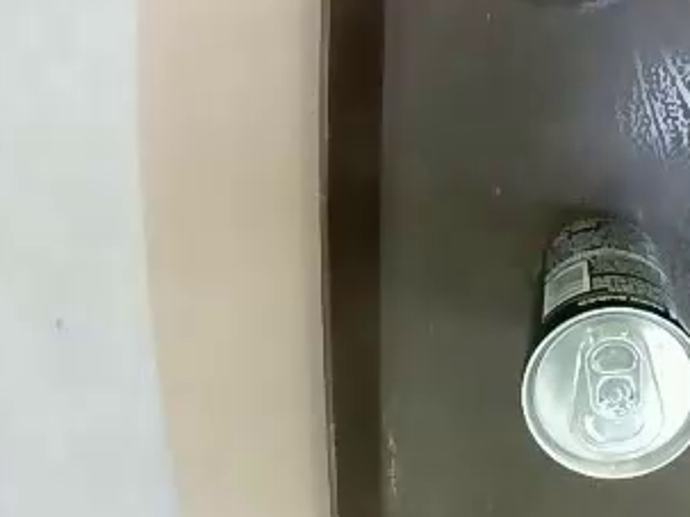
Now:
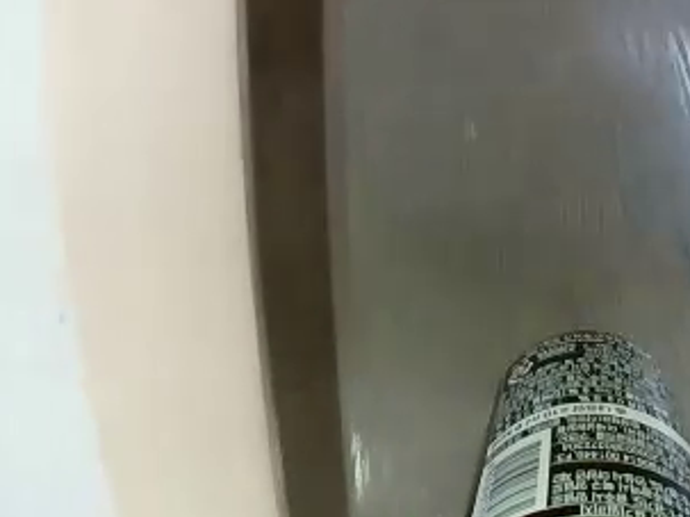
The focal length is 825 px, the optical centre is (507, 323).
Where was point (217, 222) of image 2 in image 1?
[284, 261]
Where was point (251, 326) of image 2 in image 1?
[307, 346]
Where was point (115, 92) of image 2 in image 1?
[200, 151]
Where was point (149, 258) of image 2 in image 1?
[223, 288]
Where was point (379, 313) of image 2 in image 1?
[413, 337]
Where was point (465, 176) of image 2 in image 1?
[487, 231]
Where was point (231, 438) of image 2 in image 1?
[283, 437]
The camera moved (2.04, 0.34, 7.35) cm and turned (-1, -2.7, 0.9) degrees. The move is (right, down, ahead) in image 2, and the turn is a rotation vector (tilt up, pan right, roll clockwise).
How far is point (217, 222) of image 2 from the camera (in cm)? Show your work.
Match in image 1: (284, 261)
Lens distortion: too large to triangulate
Estimated depth ≈ 26.9 cm
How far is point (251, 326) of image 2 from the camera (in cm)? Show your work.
Match in image 1: (307, 346)
Lens distortion: too large to triangulate
Estimated depth ≈ 28.4 cm
